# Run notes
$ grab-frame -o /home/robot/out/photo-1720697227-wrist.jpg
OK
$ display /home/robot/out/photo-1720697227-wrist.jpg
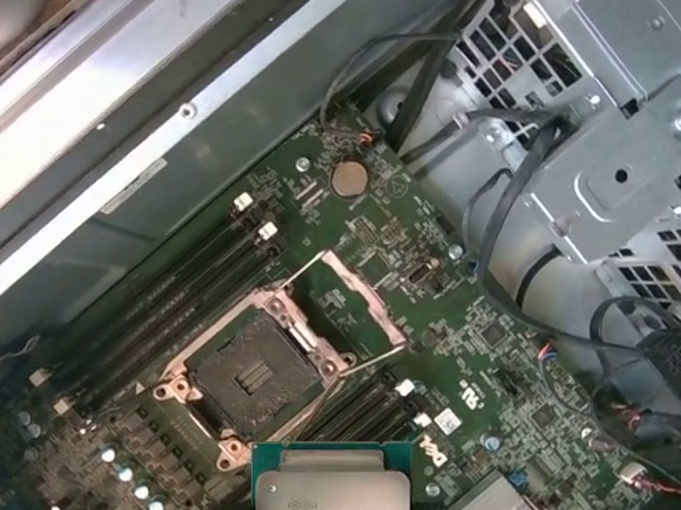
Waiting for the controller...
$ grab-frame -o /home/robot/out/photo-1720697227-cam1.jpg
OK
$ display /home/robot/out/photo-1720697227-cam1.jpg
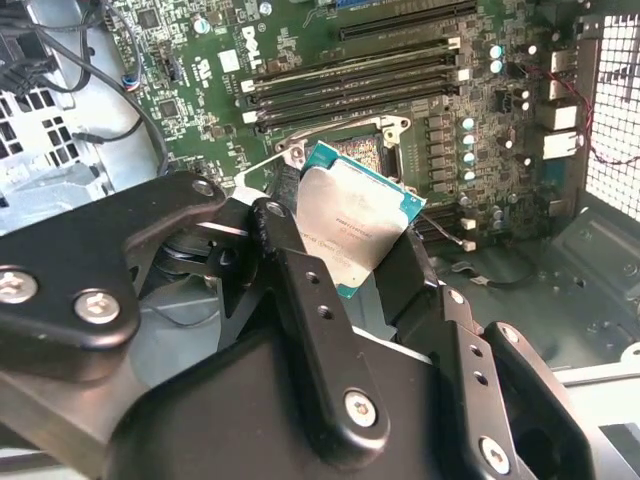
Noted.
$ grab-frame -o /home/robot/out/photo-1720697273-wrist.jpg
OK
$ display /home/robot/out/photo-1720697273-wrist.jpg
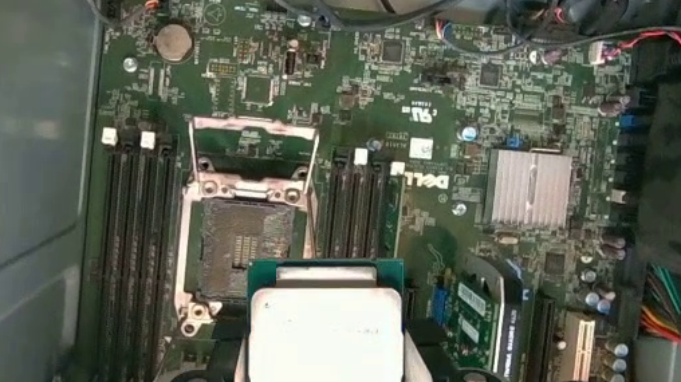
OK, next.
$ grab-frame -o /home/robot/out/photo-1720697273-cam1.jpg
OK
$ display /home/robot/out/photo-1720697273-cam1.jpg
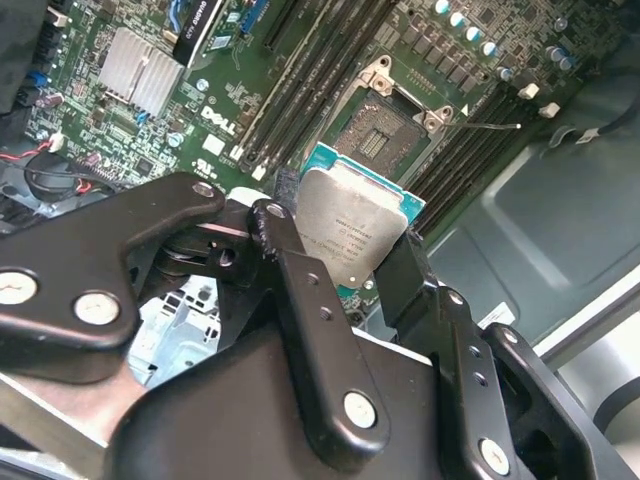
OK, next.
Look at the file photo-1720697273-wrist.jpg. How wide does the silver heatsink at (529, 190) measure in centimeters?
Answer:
5
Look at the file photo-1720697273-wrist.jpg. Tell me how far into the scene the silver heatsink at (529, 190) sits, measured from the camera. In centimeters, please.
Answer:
30
